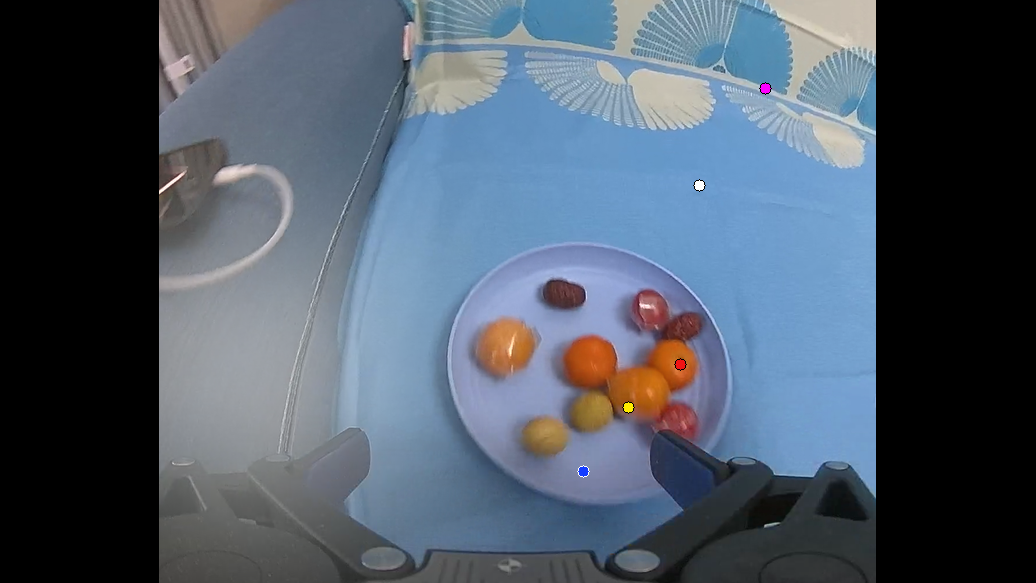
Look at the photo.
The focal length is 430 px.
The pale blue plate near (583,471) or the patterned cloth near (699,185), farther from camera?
The patterned cloth
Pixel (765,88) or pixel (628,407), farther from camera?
Pixel (765,88)
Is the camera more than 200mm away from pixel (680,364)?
Yes
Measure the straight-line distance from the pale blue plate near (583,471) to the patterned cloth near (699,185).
Approx. 336mm
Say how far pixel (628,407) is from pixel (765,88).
Approx. 609mm
